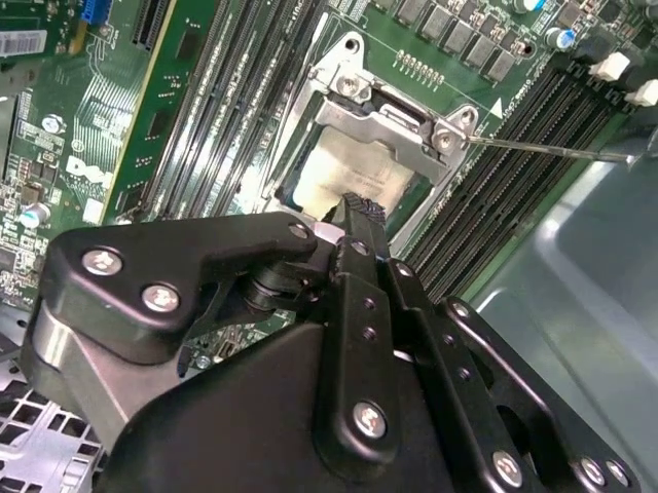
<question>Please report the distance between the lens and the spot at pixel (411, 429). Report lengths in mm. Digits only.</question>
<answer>73</answer>
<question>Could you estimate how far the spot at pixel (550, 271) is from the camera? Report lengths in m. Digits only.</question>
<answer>0.181</answer>
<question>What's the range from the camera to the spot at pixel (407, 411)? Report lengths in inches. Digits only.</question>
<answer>3.0</answer>
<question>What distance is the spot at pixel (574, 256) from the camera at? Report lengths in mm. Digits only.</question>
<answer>176</answer>
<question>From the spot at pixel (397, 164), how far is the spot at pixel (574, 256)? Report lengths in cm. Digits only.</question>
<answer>8.7</answer>
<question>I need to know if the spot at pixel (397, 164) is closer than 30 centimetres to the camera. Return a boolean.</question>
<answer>true</answer>
